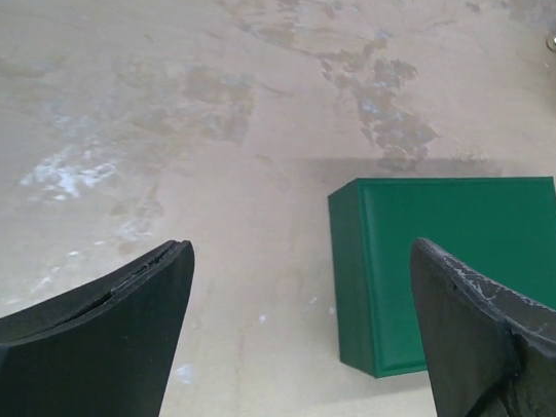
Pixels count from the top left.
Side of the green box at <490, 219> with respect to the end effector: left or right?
Right.
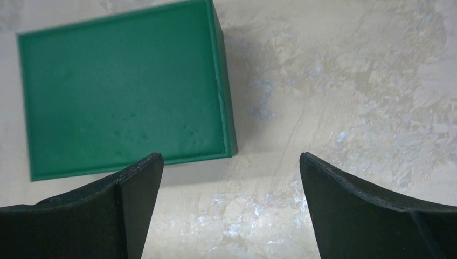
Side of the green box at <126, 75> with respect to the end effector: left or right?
Left.
